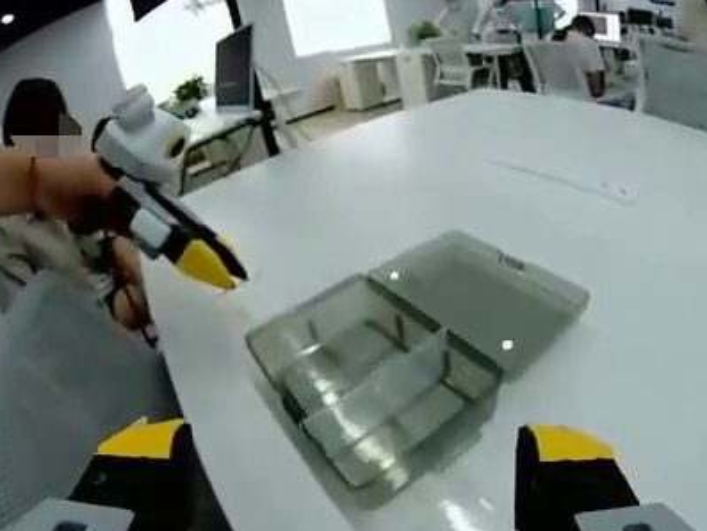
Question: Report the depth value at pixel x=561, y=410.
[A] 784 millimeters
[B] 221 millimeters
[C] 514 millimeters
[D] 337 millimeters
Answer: B

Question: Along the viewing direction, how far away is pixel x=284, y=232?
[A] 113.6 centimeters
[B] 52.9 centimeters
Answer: B

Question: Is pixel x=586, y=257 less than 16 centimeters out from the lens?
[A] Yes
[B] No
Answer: B

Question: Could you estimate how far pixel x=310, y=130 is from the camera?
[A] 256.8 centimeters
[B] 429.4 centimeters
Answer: B

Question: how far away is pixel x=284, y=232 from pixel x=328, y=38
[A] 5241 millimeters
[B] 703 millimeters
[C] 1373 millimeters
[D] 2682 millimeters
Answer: A

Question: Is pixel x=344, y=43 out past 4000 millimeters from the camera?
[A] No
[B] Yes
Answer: B

